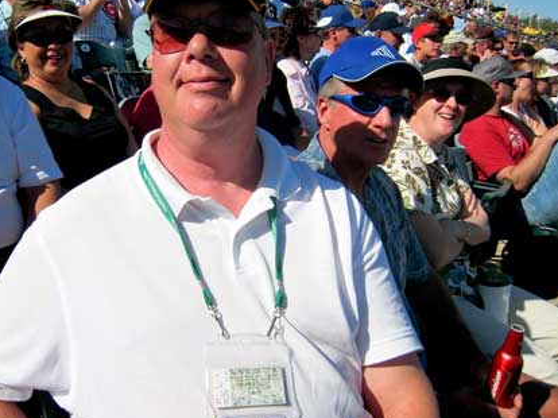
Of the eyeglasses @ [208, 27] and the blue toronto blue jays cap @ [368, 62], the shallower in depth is the eyeglasses.
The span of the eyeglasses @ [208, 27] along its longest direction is 150 mm.
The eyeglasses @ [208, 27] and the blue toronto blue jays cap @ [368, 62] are 557 mm apart.
